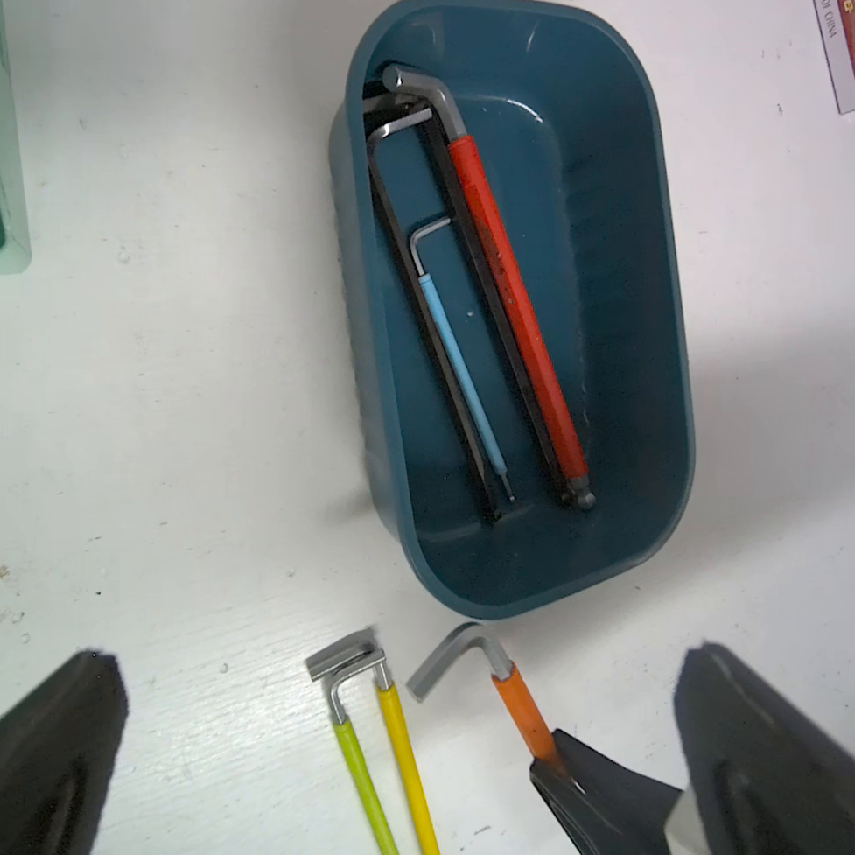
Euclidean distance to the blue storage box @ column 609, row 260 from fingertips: 277 millimeters.
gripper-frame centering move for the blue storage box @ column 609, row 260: Right 115 millimeters; down 23 millimeters.
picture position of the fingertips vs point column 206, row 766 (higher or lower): Higher.
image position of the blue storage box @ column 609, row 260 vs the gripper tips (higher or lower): Higher.
